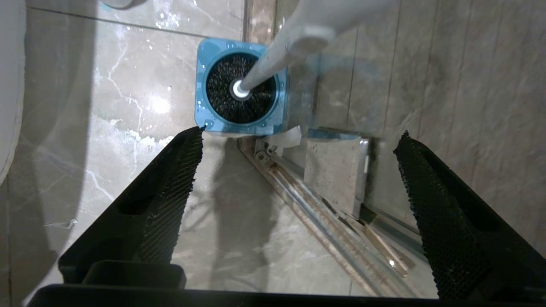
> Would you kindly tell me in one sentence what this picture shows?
A black-bristled item with a white handle is in a square blue holder on a wet tiled floor, with two black gripper fingers in the foreground.
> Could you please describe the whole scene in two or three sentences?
The view looks down at a wet floor with pale, marble-like tiles on the left and darker grey plank-like flooring on the right. A square blue holder with black bristles and a white handle is near the top, beside a worn metal track and a loose-looking metal piece. Two black gripper fingers reach in from the lower left and right.
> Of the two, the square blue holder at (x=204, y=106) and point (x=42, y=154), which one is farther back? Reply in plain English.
Looking at the square blue holder at (x=204, y=106) and point (x=42, y=154), the one further back is point (x=42, y=154).
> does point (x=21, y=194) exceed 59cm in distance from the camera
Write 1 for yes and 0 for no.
0
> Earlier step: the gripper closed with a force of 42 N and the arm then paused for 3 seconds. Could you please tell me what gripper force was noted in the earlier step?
It was 42 N.
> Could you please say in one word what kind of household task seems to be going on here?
Cleaning
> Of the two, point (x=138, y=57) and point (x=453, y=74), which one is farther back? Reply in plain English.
Of point (x=138, y=57) and point (x=453, y=74), the one farther from the camera is point (x=453, y=74).
